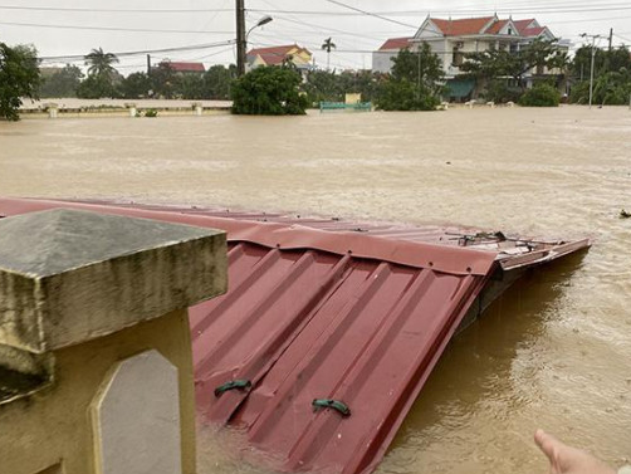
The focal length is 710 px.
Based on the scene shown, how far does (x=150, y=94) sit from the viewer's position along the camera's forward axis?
65.5m

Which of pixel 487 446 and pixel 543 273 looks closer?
pixel 487 446

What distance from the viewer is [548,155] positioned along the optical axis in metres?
18.4

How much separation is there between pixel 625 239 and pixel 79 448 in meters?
7.96

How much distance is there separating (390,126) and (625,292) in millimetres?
25789

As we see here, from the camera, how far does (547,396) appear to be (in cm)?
427

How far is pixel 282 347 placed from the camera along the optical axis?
13.1 ft

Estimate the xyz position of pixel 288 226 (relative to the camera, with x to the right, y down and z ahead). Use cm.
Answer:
(-19, -7, 505)

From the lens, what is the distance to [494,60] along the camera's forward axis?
6041 cm

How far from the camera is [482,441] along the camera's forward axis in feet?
12.4

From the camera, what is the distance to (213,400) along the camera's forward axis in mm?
3756

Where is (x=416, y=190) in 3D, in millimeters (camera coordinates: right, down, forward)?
(1817, -835, 12668)

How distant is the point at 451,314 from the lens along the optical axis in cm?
400

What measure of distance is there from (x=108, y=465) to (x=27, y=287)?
0.62 meters

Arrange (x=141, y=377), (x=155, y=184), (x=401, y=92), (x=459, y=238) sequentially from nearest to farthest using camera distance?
1. (x=141, y=377)
2. (x=459, y=238)
3. (x=155, y=184)
4. (x=401, y=92)

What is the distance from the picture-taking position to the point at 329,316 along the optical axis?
4174 mm

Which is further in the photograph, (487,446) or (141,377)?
(487,446)

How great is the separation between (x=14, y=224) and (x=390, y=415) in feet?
7.05

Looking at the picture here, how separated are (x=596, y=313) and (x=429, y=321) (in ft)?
7.93

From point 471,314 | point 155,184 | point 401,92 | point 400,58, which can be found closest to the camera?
point 471,314

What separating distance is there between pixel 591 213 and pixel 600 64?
199ft

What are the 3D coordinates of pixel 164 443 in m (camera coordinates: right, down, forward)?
(-0.46, 0.63, 2.16)

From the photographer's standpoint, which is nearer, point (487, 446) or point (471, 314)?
point (487, 446)
